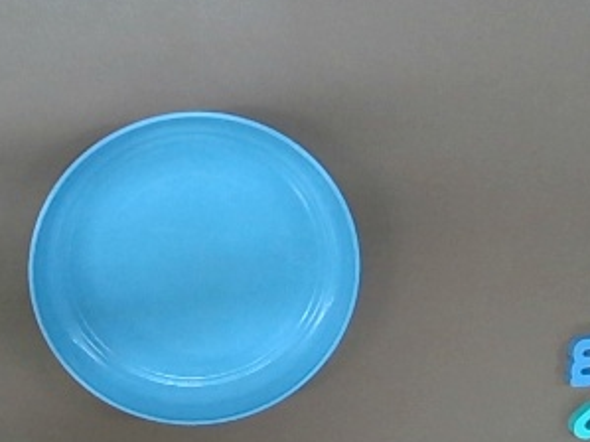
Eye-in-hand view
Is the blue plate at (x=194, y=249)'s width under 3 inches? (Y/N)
N
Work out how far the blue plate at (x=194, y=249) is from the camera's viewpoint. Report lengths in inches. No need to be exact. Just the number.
19
